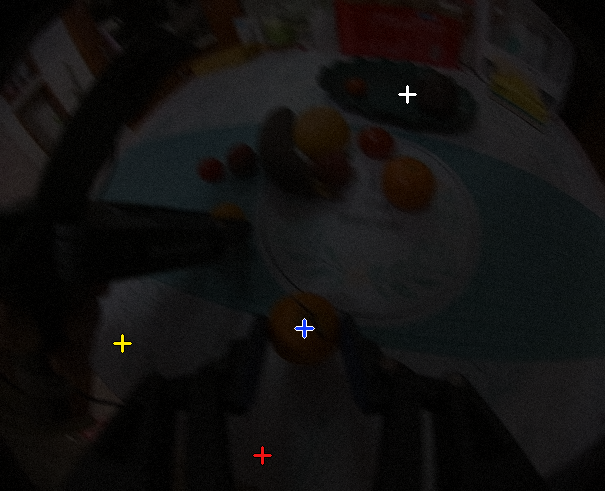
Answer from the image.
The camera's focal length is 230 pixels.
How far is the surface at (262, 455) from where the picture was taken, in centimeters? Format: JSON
{"value_cm": 11.9}
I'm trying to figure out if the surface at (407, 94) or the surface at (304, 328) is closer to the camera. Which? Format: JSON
{"value": "surface at (304, 328)"}
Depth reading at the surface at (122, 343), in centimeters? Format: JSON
{"value_cm": 17.0}
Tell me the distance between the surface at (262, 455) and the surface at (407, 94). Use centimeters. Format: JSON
{"value_cm": 44.1}
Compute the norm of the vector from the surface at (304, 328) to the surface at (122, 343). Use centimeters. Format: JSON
{"value_cm": 20.2}
